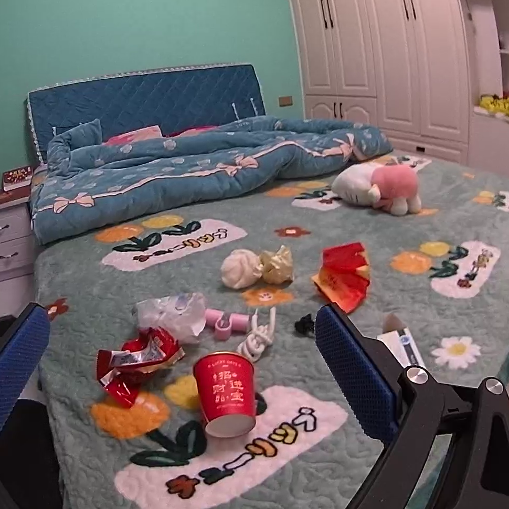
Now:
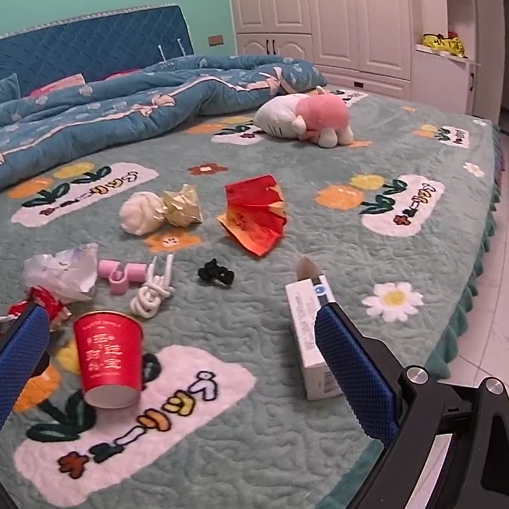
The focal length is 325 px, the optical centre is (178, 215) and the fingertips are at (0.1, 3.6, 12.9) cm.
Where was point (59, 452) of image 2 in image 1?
[167, 476]
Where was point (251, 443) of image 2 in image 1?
[345, 464]
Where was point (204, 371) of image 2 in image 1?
[304, 407]
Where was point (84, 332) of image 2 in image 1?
[208, 369]
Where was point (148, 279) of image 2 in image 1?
[254, 328]
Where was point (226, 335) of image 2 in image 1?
[321, 378]
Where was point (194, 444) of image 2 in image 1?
[298, 466]
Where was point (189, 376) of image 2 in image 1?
[292, 411]
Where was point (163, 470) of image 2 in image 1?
[271, 488]
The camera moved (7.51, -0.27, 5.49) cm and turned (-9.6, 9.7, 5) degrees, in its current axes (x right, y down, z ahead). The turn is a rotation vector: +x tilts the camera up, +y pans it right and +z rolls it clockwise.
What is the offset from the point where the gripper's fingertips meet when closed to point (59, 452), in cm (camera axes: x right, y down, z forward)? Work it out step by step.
Same point in image 1: (167, 476)
Lens distortion: too large to triangulate
Estimated depth ~ 22.4 cm
Right of the camera ~ -11.0 cm
Down from the camera ~ 21.7 cm
Offset = (right, down, depth) - fingertips = (-11.0, 21.7, 22.4) - (0.1, 3.6, 12.9) = (-11.1, 18.1, 9.5) cm
If I closed now, would that point be between the fingertips? no
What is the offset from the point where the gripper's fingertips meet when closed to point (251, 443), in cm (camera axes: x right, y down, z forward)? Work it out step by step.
Same point in image 1: (345, 464)
Lens distortion: too large to triangulate
Estimated depth ~ 20.8 cm
Right of the camera ~ 5.8 cm
Down from the camera ~ 18.2 cm
Offset = (right, down, depth) - fingertips = (5.8, 18.2, 20.8) - (0.1, 3.6, 12.9) = (5.7, 14.6, 7.9) cm
If I closed now, would that point be between the fingertips? no
